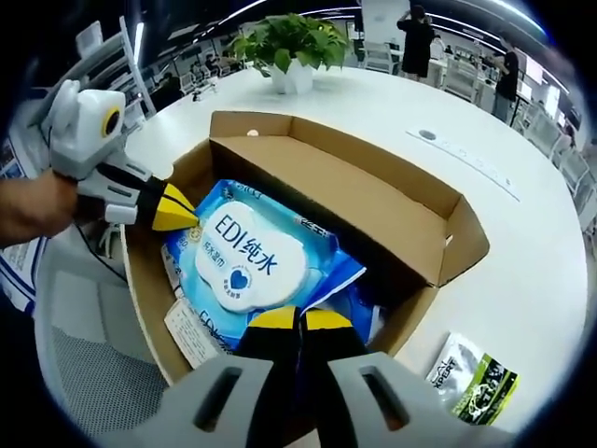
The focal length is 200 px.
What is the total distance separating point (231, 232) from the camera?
0.522 feet

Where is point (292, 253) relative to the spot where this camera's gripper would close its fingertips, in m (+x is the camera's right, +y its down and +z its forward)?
(-0.016, -0.033, 0.008)

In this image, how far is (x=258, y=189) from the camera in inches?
7.53

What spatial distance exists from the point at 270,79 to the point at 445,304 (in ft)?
3.43

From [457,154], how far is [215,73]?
642.6cm

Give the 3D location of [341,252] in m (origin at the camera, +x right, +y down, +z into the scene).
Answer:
(0.027, 0.020, 0.122)

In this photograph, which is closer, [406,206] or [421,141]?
[406,206]

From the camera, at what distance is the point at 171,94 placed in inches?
68.88

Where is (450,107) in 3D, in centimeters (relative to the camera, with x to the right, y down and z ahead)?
(50.8, -38.0, 43.0)

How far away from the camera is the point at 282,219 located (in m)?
0.15

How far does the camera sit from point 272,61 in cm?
42.6

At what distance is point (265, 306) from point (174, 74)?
7.01 m

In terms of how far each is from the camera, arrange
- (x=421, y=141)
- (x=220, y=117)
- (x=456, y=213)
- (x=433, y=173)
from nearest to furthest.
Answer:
1. (x=456, y=213)
2. (x=220, y=117)
3. (x=433, y=173)
4. (x=421, y=141)

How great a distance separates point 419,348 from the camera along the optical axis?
0.422ft

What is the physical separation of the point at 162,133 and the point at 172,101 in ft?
6.28

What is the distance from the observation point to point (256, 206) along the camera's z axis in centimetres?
16.8

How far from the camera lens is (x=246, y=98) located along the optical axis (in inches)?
24.21

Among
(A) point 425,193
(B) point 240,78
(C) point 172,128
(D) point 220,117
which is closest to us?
(A) point 425,193

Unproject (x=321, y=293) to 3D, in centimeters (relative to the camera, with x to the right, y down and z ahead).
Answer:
(1.3, 4.3, 11.0)

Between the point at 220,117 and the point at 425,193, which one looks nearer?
the point at 425,193

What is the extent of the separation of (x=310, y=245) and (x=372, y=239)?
44 millimetres

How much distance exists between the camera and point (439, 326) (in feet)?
0.45

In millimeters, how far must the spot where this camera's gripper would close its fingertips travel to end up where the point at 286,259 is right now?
36

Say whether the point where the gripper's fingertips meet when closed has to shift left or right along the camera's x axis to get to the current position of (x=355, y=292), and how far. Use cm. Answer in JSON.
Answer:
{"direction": "right", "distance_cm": 2.8}

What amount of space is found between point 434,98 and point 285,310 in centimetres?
79.6

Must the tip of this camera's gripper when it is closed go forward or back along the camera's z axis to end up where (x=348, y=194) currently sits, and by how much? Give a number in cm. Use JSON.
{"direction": "forward", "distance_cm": 3.6}

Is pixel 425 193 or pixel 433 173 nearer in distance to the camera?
pixel 425 193
